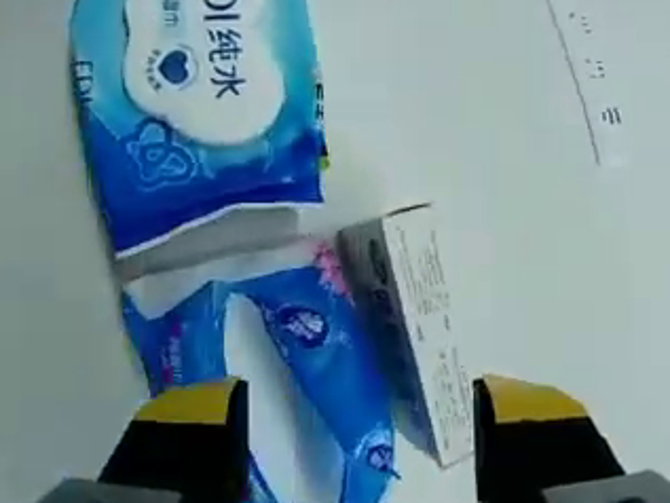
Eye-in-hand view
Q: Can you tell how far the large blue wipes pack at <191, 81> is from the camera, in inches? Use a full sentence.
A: In this image, the depth of the large blue wipes pack at <191, 81> is roughly 7.0 in.
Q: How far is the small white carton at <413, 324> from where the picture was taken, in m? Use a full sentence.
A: From the viewpoint of this photo, the small white carton at <413, 324> is 0.176 m away.
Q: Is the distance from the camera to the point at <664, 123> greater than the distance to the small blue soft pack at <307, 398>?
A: yes
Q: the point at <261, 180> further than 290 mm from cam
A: no
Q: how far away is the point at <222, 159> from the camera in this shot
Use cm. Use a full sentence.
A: From the lens, the point at <222, 159> is about 18.3 cm away.
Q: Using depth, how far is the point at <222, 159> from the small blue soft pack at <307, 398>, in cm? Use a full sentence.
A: The distance separating the point at <222, 159> and the small blue soft pack at <307, 398> is roughly 10.4 cm.
